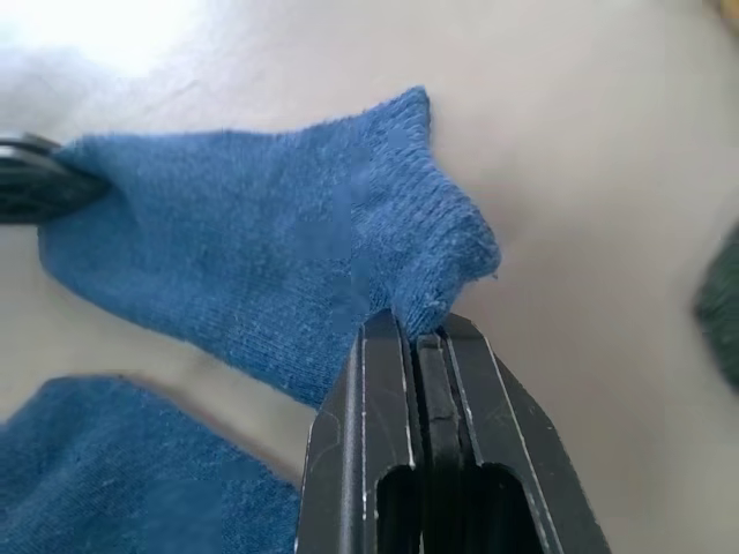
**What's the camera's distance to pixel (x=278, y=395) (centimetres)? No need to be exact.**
about 12 centimetres

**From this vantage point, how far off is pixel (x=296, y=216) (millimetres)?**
about 126 millimetres

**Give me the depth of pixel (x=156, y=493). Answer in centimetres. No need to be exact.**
about 11 centimetres

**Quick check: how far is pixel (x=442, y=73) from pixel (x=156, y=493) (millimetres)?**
about 159 millimetres

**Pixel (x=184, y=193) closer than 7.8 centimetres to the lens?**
no

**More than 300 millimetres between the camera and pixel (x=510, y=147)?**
no

